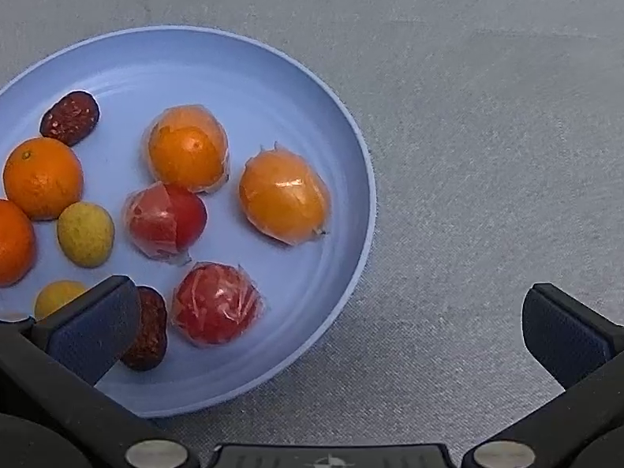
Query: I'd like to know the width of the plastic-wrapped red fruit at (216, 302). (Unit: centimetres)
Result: approximately 3.3 centimetres
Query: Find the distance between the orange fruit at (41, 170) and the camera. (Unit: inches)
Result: approximately 9.4 inches
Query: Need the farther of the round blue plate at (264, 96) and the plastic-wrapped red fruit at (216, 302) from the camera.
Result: the round blue plate
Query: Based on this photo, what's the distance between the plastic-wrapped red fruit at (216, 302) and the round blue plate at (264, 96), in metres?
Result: approximately 0.120 metres
